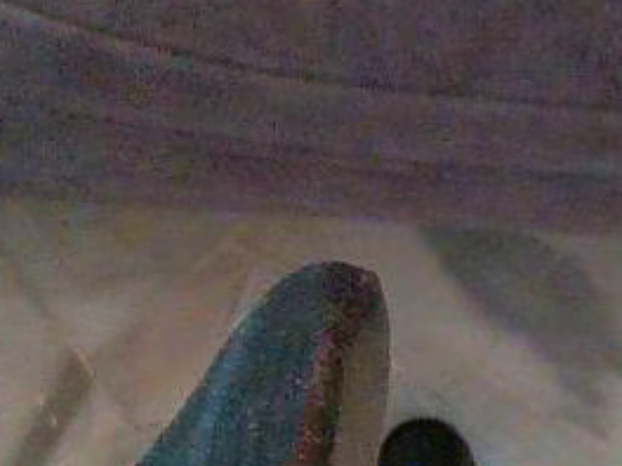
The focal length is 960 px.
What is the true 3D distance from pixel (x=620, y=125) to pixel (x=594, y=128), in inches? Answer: Best guess: 0.3 inches.
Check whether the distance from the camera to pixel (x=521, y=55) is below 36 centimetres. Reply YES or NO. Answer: YES
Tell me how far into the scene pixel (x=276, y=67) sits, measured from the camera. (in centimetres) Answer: 29.1 centimetres.
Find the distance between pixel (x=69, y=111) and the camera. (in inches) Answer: Approximately 12.8 inches.
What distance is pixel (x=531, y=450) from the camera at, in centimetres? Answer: It's roughly 63.3 centimetres from the lens.
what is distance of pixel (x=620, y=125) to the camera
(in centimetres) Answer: It's 29.0 centimetres away.
